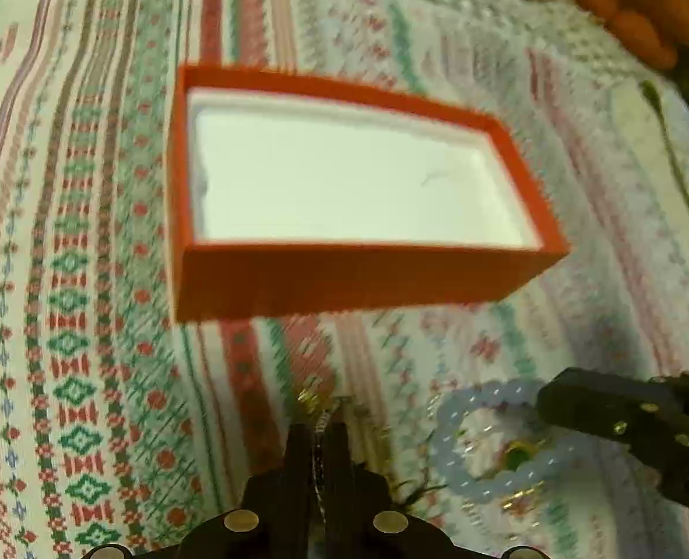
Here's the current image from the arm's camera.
Which has more distance from the camera: the spot at (x=227, y=541) or the spot at (x=358, y=233)? spot at (x=358, y=233)
Give an estimate of the distance between the spot at (x=516, y=319) and the spot at (x=457, y=426). [metres] Round it. Just the number. 0.08
From where this photo was taken, how far away is the spot at (x=650, y=236)? [metres] Round it. Just the number. 0.35
Compute the depth of the spot at (x=461, y=2) in camera coordinates. [metres] Round it. Just the number. 0.38
how far away is the spot at (x=136, y=153) from the camera in this shot
[metres] Round it. Just the number. 0.19
Which is closest to the camera between the spot at (x=516, y=319) and the spot at (x=457, y=426)? spot at (x=457, y=426)
